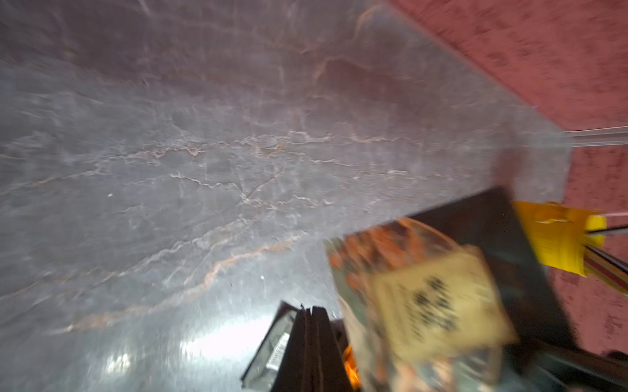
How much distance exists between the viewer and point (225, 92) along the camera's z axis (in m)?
0.179

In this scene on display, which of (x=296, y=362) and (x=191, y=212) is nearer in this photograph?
(x=296, y=362)

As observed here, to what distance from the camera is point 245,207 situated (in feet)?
0.645

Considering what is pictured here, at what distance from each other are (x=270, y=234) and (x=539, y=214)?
403 millimetres

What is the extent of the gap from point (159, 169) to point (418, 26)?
318 mm

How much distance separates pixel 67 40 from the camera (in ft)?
0.446

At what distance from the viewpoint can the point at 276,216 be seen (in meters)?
0.211

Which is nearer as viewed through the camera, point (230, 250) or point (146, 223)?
point (146, 223)

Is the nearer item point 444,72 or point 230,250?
point 230,250

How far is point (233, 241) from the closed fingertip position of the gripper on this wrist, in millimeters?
122

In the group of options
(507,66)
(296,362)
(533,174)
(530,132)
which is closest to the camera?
(296,362)

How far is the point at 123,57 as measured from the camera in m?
0.149

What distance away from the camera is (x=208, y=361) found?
196 millimetres

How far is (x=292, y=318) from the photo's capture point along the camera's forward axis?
0.230m

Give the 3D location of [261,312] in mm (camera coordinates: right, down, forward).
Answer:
(-48, 108, 215)

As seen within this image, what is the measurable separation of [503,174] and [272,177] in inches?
17.22

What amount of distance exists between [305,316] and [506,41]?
41.8 centimetres

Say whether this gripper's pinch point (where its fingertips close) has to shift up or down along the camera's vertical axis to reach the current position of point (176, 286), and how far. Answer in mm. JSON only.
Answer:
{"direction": "down", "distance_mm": 19}

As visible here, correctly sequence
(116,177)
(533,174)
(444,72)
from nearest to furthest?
(116,177)
(444,72)
(533,174)

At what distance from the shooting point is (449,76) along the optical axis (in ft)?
0.998

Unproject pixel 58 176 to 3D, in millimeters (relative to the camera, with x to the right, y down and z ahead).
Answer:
(-162, -11, 141)

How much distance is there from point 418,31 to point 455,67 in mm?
84

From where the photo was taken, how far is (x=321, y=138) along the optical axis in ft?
0.734

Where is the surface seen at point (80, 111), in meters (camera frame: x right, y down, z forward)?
(-0.149, -0.051, 0.142)

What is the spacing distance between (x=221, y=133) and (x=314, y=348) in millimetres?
163

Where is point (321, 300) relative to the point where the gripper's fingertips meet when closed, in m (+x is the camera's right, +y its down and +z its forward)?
(0.011, 0.060, 0.151)

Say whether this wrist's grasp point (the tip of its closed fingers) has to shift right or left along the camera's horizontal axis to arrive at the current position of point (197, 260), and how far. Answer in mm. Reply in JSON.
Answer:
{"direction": "left", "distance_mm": 95}
